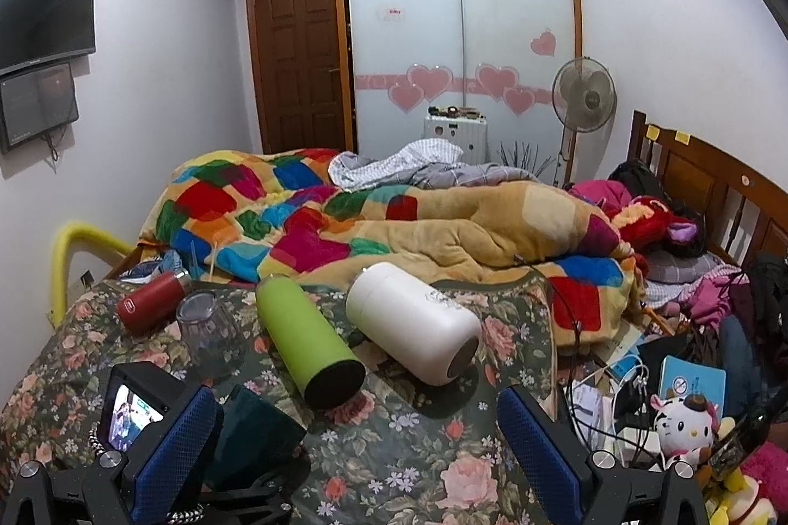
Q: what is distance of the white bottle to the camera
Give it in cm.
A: 31.0 cm
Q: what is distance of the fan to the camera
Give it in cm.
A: 116.5 cm
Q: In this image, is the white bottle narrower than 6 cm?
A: no
